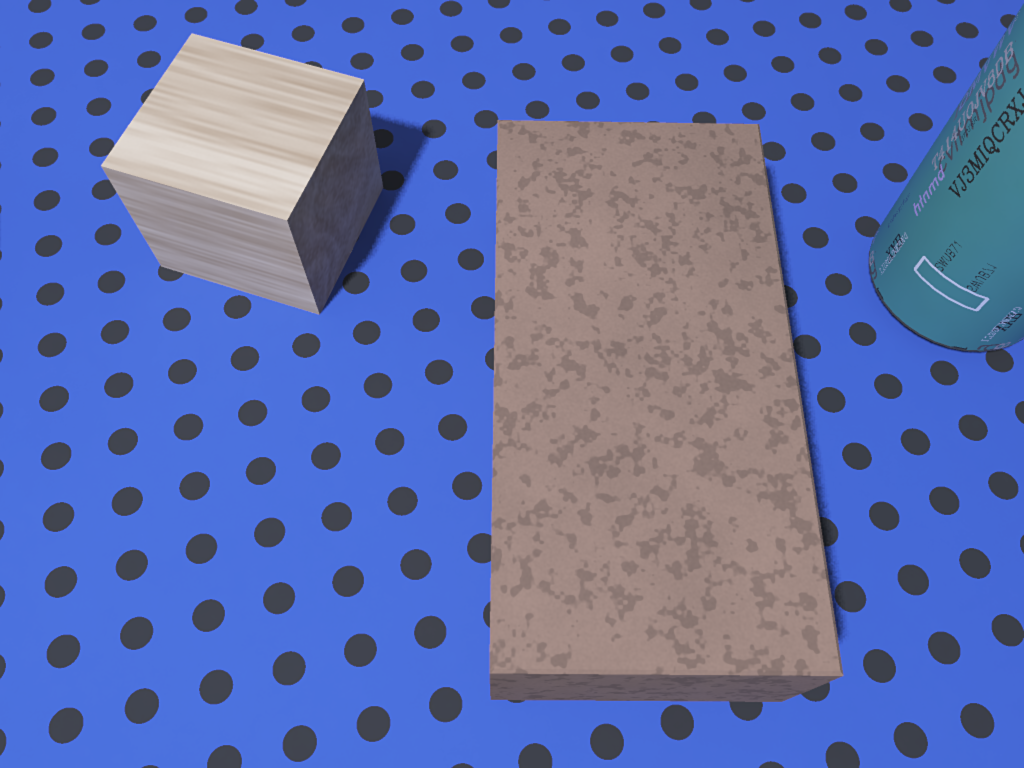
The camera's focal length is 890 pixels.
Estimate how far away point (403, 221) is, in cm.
27.9
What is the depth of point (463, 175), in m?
0.29
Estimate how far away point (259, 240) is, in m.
0.24
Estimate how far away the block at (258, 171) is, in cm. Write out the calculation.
Real size: about 7.3 cm
Edges: (125, 131), (373, 206)
Size in the image = sqrt((373 - 125)^2 + (206 - 131)^2) = 259 px
Distance = focal length * real size / size in the image = 890 * 7.3 / 259 = 25.1 cm
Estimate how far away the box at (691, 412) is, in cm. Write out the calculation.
Real size: about 7.0 cm
Edges: (493, 409), (803, 414)
Size in the image = sqrt((803 - 493)^2 + (414 - 409)^2) = 310 px
Distance = focal length * real size / size in the image = 890 * 7.0 / 310 = 20.1 cm
